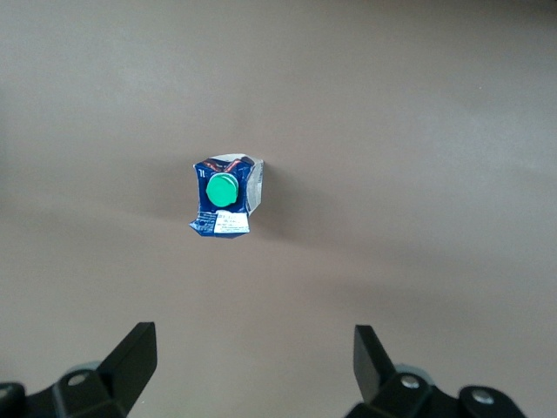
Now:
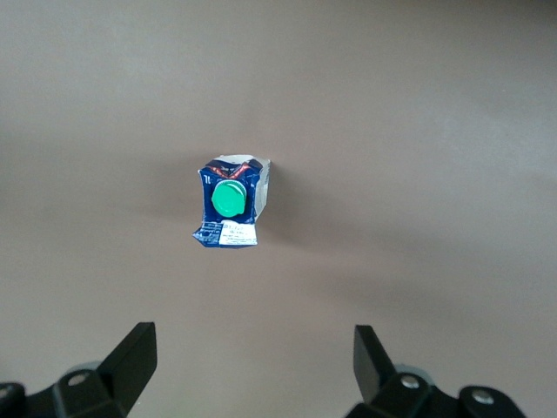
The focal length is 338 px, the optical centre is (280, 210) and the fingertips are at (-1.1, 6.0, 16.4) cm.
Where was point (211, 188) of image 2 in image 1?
[205, 181]
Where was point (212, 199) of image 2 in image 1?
[207, 191]
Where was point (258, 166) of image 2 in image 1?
[250, 163]
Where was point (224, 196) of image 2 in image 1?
[218, 187]
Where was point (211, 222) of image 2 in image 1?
[207, 212]
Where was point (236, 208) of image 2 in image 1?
[229, 198]
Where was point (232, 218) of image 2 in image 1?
[226, 208]
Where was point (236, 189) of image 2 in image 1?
[228, 180]
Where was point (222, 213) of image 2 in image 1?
[216, 204]
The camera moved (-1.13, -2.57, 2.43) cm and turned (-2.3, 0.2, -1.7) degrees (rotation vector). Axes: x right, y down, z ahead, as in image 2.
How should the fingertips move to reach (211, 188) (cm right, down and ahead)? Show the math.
Same point in image 1: (205, 181)
Lens distortion: small
Corrected for the turn = (205, 181) rotated by (2.3, -0.2, 1.7) degrees = (205, 165)
Shift in y = 165 - 188 = -23 px
Pixels from centre = 165 - 210 = -45 px
Depth = (focal length * move down - pixels from centre * move ahead) / shift = (338 * (-2.57) - (-45) * 2.43) / (-23) = (-868.66 - (-109.35)) / (-23) = -759.31 / (-23) = 33.0 cm
Right of the camera = (x - centre x) * depth / focal length = (211 - 280) * 33.0 / 338 = -6.7 cm
Down from the camera = (y - centre y) * depth / focal length = (188 - 210) * 33.0 / 338 = -2.1 cm
Offset = (right, down, depth) - fingertips = (-6.7, -2.1, 33.0) - (-1.1, 6.0, 16.4) = (-5.6, -8.1, 16.6) cm
Between the fingers? no
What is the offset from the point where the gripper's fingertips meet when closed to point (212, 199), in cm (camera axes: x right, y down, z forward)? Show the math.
Same point in image 1: (207, 191)
Lens distortion: small
Corrected for the turn = (207, 191) rotated by (2.3, -0.2, 1.7) degrees = (206, 175)
Shift in y = 175 - 199 = -24 px
Pixels from centre = 175 - 210 = -35 px
Depth = (focal length * move down - pixels from centre * move ahead) / shift = (338 * (-2.57) - (-35) * 2.43) / (-24) = (-868.66 - (-85.05)) / (-24) = -783.61 / (-24) = 32.7 cm
Right of the camera = (x - centre x) * depth / focal length = (212 - 280) * 32.7 / 338 = -6.6 cm
Down from the camera = (y - centre y) * depth / focal length = (199 - 210) * 32.7 / 338 = -1.1 cm
Offset = (right, down, depth) - fingertips = (-6.6, -1.1, 32.7) - (-1.1, 6.0, 16.4) = (-5.5, -7.1, 16.3) cm
Between the fingers? no
